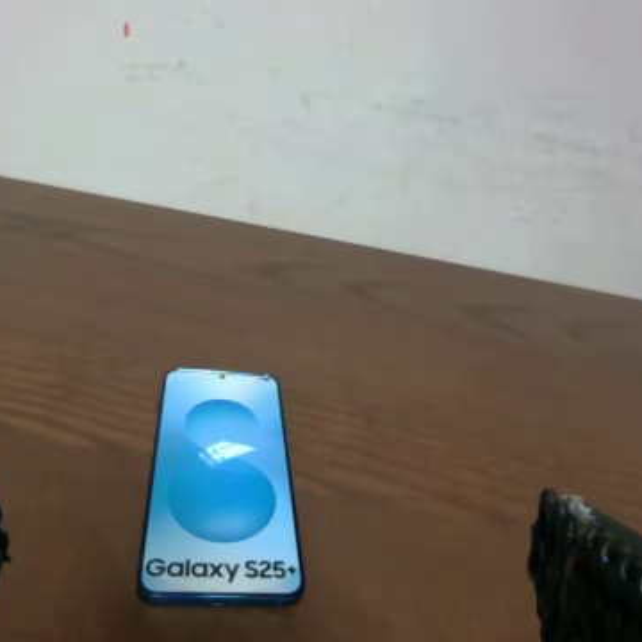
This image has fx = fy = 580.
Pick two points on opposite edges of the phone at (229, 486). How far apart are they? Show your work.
Physical size ≈ 7.3 cm
Opposite edges: (150, 486), (291, 486)
Size in the image = 291 − 150 = 141 px
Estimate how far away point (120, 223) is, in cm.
57.6
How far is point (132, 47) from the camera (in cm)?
55.0
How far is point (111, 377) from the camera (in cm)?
37.7
